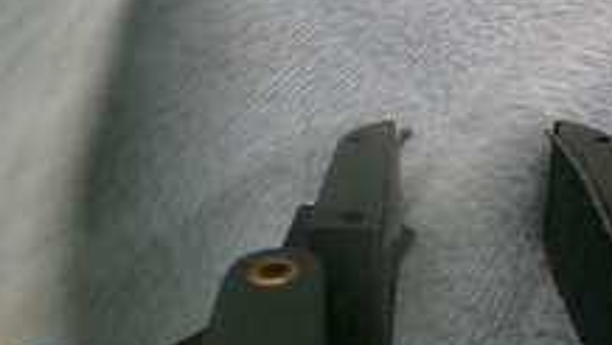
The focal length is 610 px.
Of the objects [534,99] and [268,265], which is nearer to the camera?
[268,265]

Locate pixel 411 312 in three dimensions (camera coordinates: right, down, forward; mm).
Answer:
(17, 22, 97)

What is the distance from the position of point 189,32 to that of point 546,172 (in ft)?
0.257

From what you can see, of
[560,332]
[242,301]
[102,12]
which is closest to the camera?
[242,301]

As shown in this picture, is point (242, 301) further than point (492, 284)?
No

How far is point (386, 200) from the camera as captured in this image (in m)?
0.084

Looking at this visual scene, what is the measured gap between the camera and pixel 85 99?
115 millimetres

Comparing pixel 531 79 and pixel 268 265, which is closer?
pixel 268 265

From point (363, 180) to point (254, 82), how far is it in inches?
1.86

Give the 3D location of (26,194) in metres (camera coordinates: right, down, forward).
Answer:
(-0.042, 0.003, 0.104)

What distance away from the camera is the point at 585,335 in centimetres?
8.2

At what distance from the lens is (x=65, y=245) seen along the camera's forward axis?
0.343 ft

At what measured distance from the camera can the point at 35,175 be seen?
10.5 cm

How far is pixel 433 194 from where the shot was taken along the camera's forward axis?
0.109 m

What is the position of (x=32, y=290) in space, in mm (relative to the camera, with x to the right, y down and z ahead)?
(-39, 17, 99)

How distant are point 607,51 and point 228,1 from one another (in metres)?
0.083

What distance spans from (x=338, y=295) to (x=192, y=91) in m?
0.062

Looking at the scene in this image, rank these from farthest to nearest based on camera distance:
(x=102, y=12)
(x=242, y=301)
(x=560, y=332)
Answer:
(x=102, y=12) > (x=560, y=332) > (x=242, y=301)

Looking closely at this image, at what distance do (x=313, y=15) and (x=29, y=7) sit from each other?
0.054 m

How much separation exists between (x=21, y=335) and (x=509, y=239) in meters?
0.076

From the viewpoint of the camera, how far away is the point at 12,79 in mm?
111

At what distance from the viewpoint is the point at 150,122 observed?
11.9 cm

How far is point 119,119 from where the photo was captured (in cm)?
11.8
